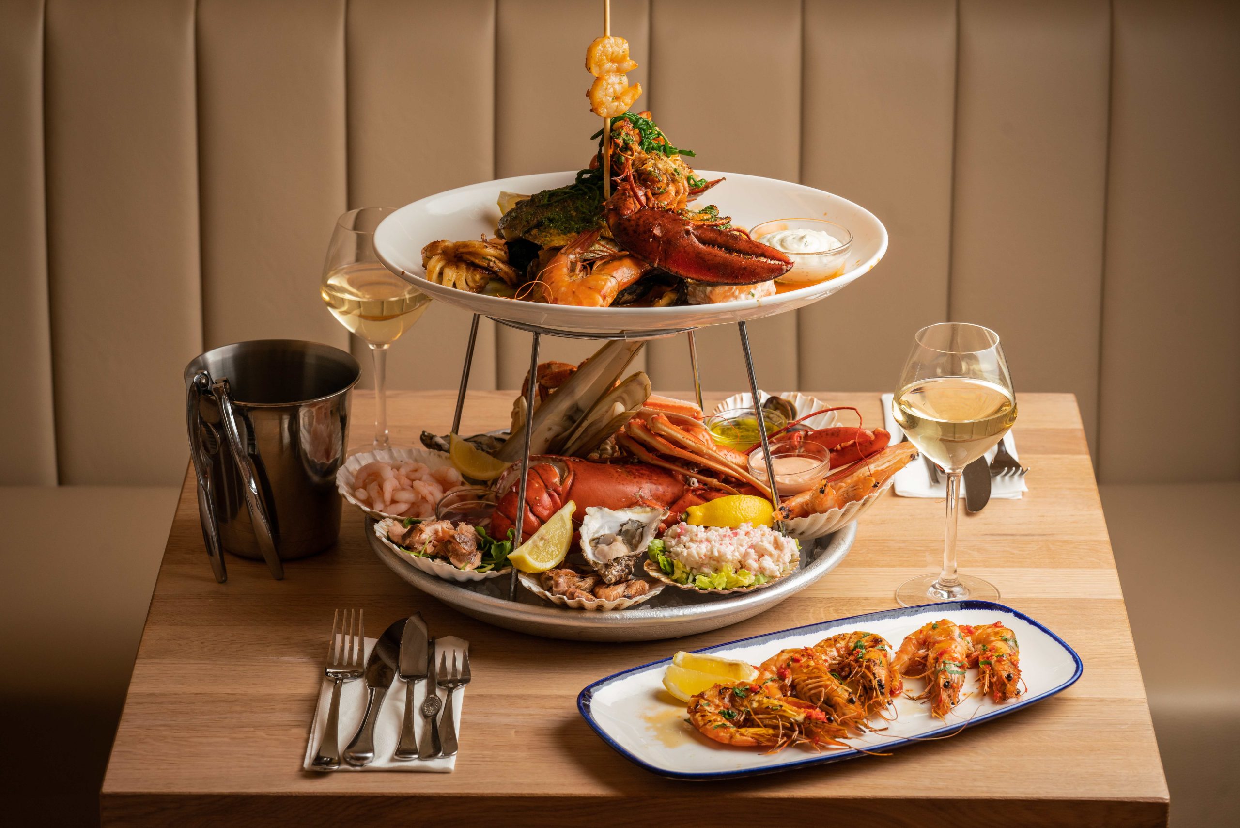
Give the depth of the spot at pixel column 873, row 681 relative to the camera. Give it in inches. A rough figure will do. About 48 inches
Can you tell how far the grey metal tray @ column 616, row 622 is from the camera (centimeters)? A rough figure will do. About 127 centimeters
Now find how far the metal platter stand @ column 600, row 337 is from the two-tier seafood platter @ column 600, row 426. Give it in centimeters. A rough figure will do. About 18 centimeters
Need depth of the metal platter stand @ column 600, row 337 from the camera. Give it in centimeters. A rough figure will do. About 128 centimeters
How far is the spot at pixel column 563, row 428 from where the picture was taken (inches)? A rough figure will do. About 57 inches
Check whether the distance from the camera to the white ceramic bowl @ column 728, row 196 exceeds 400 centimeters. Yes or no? No
